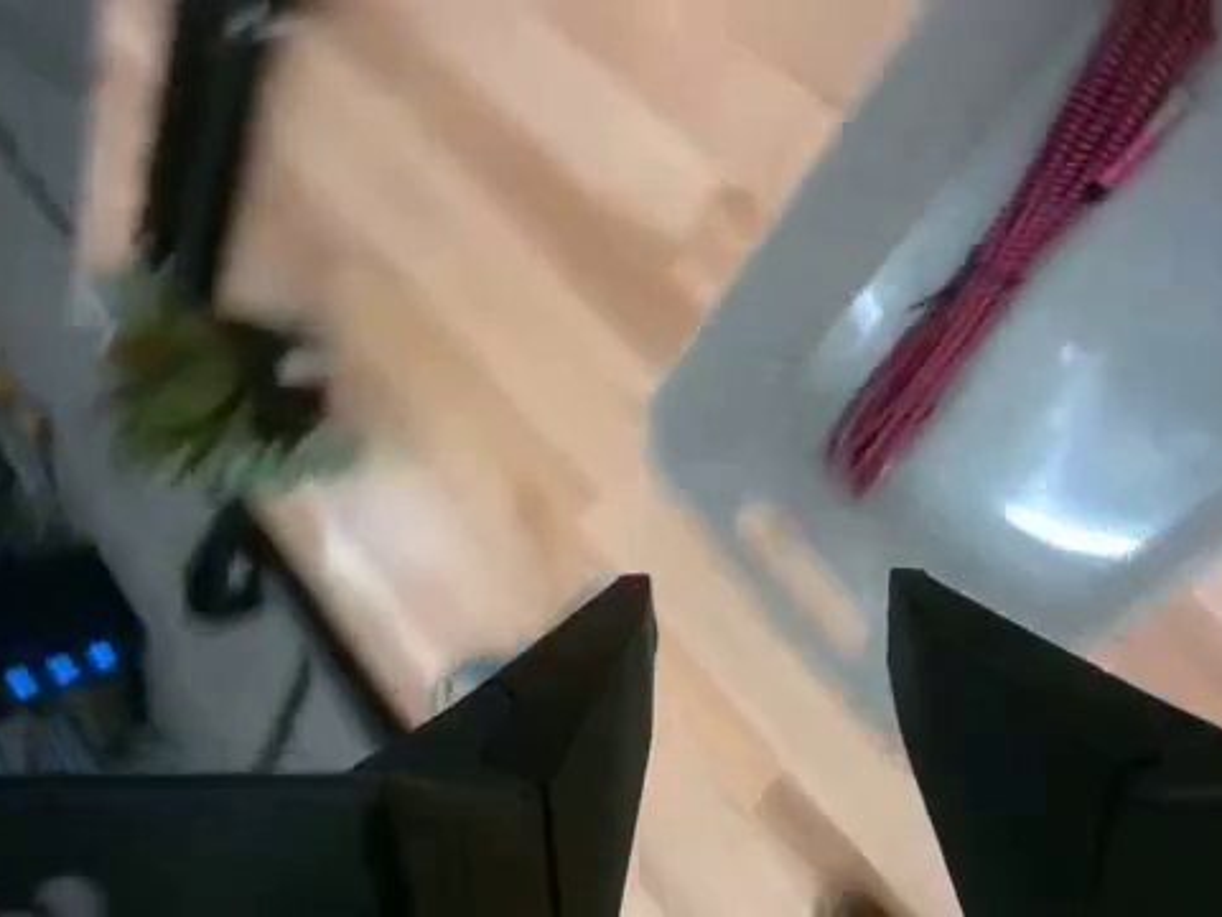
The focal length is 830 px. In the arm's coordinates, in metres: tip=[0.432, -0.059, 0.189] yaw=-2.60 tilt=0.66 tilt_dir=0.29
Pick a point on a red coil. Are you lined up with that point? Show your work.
Red coil: at (1157, 36)
Spot straight below the gripper: (1087, 433)
Error right in the image ≈ 0.012 m
Error up in the image ≈ 0.108 m
Image right, in the arm's axes = (cos(yaw), sin(yaw)) = (cos(-2.60), sin(-2.60)) = (-0.857, -0.516)
Image up, in the arm's axes = (-sin(yaw), cos(yaw)) = (0.516, -0.857)
Move = error right * image right + error up * image up = 0.012 * (-0.857, -0.516) + 0.108 * (0.516, -0.857) = (0.045, -0.099) m
New position = tip + move = (0.432, -0.059) + (0.045, -0.099) = (0.477, -0.158) m
Distance to move = sqrt(0.045^2 + (-0.099)^2) = 0.109 m
Lined up (within 0.02 m)? 0.109 >= 0.02, so no
